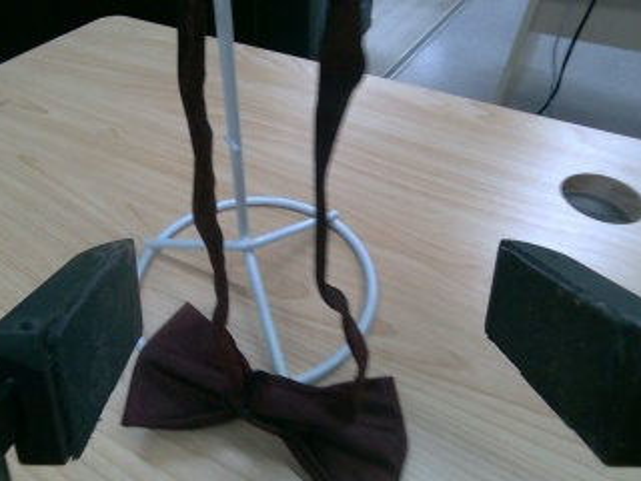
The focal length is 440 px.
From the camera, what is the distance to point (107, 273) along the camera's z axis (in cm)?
7.7

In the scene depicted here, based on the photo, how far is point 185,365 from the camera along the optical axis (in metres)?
0.183

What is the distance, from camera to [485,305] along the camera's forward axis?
23.9 centimetres

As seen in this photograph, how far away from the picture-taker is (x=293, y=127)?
0.349 m

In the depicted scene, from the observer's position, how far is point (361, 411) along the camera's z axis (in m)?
0.186

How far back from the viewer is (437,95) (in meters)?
0.389

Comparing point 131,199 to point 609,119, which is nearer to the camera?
point 131,199

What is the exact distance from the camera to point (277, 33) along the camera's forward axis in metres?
1.415

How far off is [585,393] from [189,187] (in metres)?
0.267

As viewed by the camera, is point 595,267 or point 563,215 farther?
point 563,215

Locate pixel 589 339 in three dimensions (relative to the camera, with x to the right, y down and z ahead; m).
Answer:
(0.042, 0.016, 0.073)

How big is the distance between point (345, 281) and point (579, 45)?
7.022ft

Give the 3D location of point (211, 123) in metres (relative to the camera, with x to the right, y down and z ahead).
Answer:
(-0.090, -0.096, 0.350)

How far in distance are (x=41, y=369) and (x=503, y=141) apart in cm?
35.0

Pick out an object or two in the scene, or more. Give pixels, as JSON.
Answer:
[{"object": "dark bow tie", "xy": [265, 401]}]

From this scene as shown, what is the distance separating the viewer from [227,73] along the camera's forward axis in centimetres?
16.1

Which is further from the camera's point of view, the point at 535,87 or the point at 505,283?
the point at 535,87

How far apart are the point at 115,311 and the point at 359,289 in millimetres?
173
